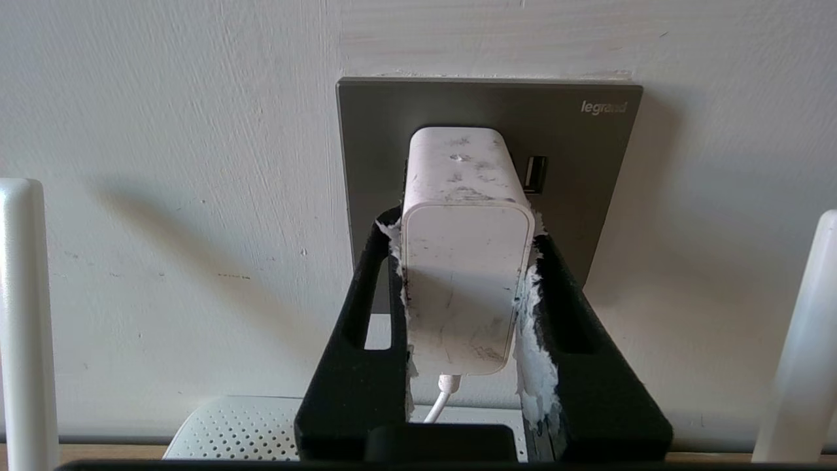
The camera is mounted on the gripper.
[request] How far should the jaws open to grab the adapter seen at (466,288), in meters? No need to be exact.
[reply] Best guess: 0.04 m.
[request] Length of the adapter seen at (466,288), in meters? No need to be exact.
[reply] My estimate is 0.07 m.
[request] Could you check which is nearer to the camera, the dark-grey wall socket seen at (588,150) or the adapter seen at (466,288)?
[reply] the adapter
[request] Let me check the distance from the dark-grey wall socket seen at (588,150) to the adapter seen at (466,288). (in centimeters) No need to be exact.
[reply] ~7 cm
